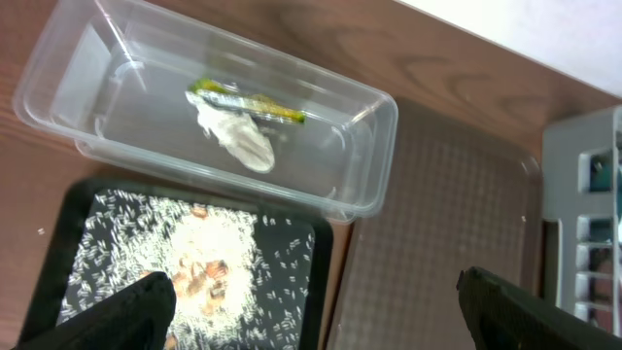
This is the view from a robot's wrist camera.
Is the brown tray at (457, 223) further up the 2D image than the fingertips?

yes

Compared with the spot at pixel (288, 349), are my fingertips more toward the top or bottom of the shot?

top

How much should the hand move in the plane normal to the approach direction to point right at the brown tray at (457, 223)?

207 mm to the right, 189 mm down

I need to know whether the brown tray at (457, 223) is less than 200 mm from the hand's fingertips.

no

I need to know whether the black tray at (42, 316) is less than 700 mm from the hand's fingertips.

yes

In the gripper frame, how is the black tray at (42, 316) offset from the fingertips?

255 mm to the left, 177 mm down, 135 mm forward

